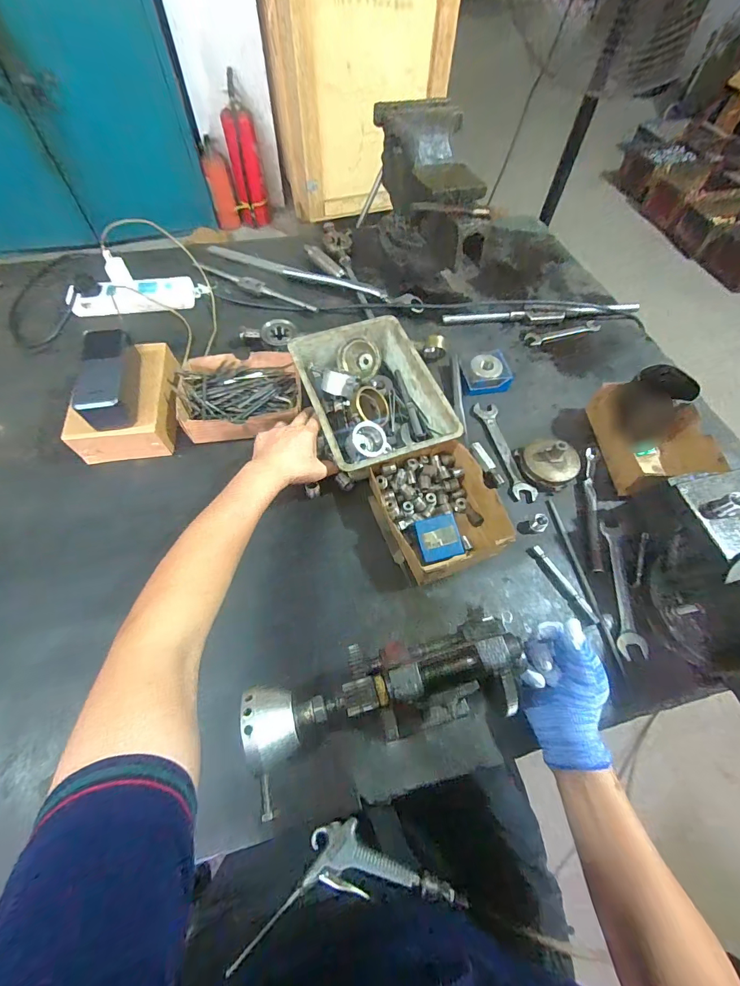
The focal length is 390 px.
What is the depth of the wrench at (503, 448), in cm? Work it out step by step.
Edge pixels: (478, 403), (528, 504)
Real size across the line of sight ≈ 16.5 cm
Size in the image = sqrt((528 - 478)^2 + (504 - 403)^2) = 113 px
Distance = focal length * real size / size in the image = 390 * 16.5 / 113 = 56.9 cm
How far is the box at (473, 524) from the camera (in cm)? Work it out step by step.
Edge pixels: (422, 451), (475, 565)
Real size across the line of sight ≈ 16.1 cm
Size in the image = sqrt((475 - 422)^2 + (565 - 451)^2) = 126 px
Distance = focal length * real size / size in the image = 390 * 16.1 / 126 = 49.8 cm
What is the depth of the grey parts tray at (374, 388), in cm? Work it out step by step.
Edge pixels: (348, 325), (402, 457)
Real size across the line of sight ≈ 20.9 cm
Size in the image = sqrt((402 - 348)^2 + (457 - 325)^2) = 143 px
Distance = focal length * real size / size in the image = 390 * 20.9 / 143 = 57.0 cm
